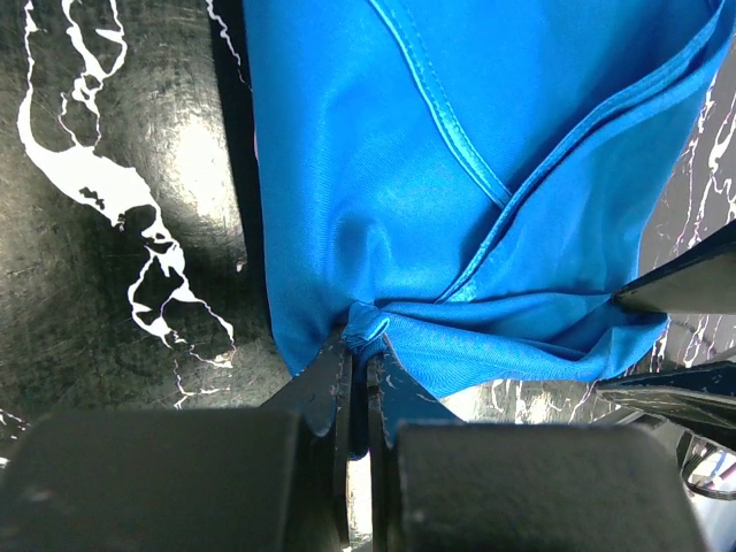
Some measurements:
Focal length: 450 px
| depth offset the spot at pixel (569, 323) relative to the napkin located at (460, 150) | 5.5 cm |
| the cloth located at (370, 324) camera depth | 13.8 cm |
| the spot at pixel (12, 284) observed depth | 10.9 cm |
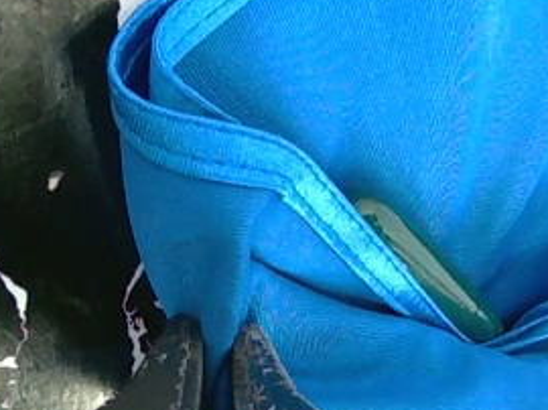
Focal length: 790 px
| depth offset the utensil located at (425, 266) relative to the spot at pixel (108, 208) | 5.2 cm |
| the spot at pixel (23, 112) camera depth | 11.3 cm |
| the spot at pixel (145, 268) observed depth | 13.1 cm |
